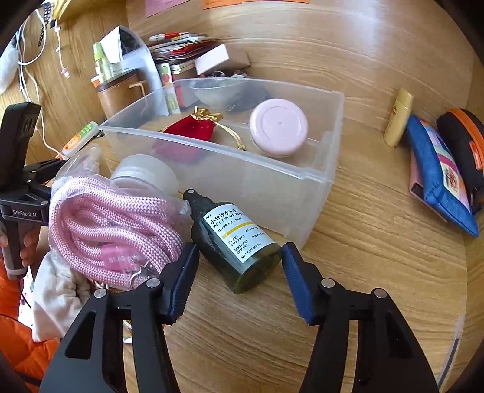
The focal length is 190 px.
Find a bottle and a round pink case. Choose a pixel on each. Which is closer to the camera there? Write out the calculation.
Bottle: pixel (232, 243), depth ≈ 10.3 cm
Round pink case: pixel (278, 123), depth ≈ 17.3 cm
Depths: 10.3 < 17.3
Closer to the camera: bottle
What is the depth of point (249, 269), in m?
0.10
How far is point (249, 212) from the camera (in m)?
0.15
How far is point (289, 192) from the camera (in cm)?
10.2
